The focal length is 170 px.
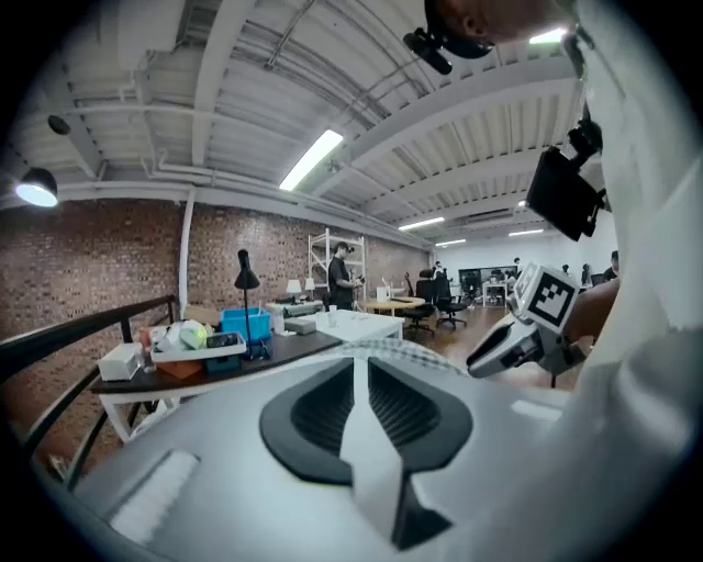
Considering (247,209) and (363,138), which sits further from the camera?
(247,209)

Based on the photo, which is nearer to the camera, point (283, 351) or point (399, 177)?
point (283, 351)

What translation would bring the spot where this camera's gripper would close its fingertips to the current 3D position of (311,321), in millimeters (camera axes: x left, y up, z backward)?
(317, -248, -987)

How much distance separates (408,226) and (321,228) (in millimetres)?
2254

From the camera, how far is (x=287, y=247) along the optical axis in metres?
2.970

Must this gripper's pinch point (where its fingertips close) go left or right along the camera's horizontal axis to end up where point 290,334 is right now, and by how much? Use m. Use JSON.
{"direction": "left", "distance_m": 0.437}

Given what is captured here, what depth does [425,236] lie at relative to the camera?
556.2 centimetres

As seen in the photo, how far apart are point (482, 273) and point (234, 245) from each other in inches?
271.60

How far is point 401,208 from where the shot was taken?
13.842 feet

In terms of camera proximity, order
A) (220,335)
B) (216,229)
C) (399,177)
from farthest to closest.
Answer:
(399,177)
(216,229)
(220,335)

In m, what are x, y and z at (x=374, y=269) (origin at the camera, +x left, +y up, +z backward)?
(-0.485, 0.218, -4.586)

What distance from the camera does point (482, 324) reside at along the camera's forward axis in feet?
9.982

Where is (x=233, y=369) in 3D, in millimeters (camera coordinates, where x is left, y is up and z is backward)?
(500, -375, -534)

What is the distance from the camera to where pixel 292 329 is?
3.446ft

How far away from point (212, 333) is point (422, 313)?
118.12 inches

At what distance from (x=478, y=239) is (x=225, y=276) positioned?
699.7 centimetres

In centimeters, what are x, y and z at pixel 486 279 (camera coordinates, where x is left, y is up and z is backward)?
(-447.6, -7.3, -491.2)

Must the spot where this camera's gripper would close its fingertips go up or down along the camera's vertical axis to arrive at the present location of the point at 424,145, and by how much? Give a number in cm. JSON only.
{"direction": "up", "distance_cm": 205.0}

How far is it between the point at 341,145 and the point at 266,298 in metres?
2.698

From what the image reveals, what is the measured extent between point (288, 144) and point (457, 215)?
166.19 inches

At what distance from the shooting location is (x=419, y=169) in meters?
2.647

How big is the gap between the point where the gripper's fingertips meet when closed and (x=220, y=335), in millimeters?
774

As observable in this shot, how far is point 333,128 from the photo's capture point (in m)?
1.187

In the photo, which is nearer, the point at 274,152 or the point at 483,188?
the point at 274,152

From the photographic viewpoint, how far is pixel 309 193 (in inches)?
108.71

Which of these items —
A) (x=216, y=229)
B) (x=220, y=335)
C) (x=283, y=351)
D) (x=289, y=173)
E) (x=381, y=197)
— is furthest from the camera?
(x=381, y=197)

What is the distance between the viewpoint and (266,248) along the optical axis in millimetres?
2695
